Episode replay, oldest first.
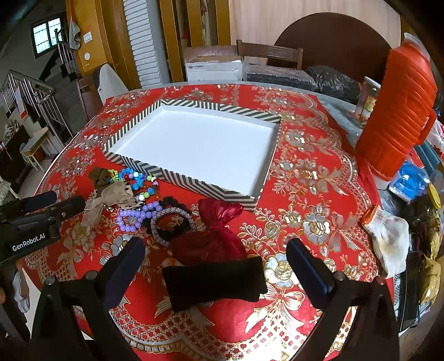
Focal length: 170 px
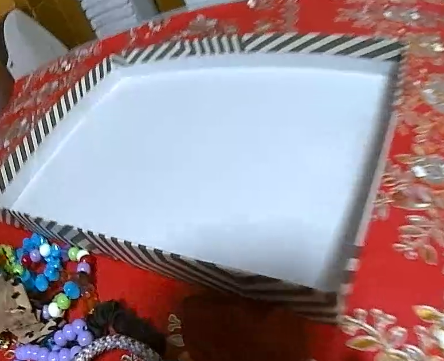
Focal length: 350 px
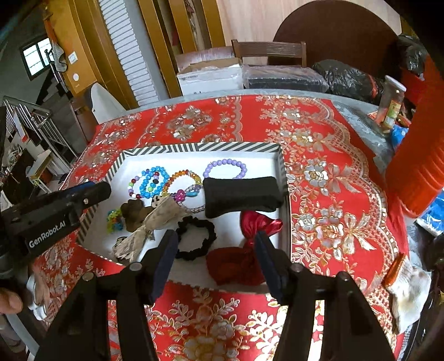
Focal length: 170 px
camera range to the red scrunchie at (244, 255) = 7.2 in
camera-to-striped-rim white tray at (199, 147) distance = 11.7 in
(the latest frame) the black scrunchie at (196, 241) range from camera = 8.7 in
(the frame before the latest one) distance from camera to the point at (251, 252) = 7.2 in
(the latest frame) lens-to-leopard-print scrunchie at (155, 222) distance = 8.7 in
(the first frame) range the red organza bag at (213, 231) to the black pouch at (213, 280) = 2.4 in
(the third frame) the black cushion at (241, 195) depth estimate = 8.7 in
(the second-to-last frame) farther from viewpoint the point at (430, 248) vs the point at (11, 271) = The point at (11, 271)
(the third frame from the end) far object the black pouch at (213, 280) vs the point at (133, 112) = The point at (133, 112)
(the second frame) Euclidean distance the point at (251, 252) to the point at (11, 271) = 7.8 in
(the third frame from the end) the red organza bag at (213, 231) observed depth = 7.7 in
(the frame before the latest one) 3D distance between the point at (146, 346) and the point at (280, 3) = 19.2 in
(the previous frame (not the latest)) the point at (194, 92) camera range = 12.7 in
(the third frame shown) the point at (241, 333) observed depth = 5.6 in
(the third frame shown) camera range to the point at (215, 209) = 9.0 in
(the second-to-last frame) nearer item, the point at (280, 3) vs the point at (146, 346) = The point at (146, 346)
